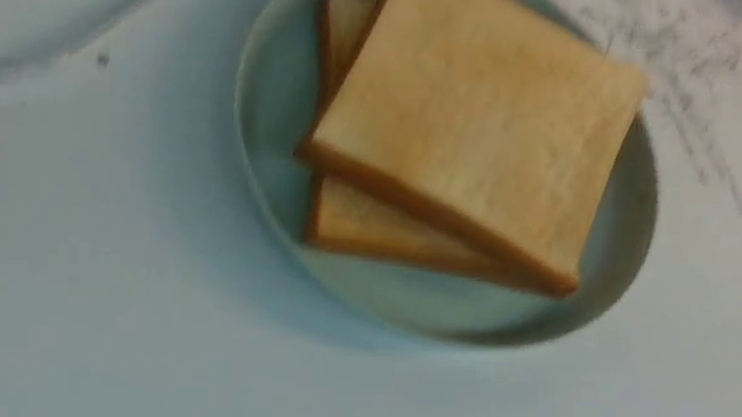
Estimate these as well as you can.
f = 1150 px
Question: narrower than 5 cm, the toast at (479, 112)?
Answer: No.

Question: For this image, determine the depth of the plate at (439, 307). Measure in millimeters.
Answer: 449

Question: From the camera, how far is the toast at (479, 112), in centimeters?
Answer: 44.6

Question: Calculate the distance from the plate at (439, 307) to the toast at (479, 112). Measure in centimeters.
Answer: 7.7

